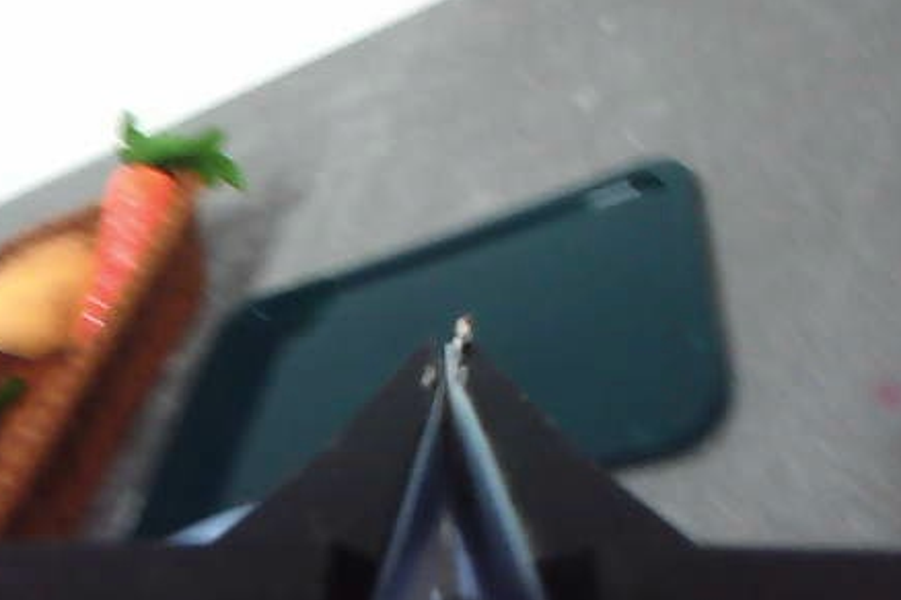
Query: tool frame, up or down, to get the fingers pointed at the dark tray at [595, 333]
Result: Move down.
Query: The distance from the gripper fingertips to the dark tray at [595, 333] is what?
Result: About 24.7 cm straight-line.
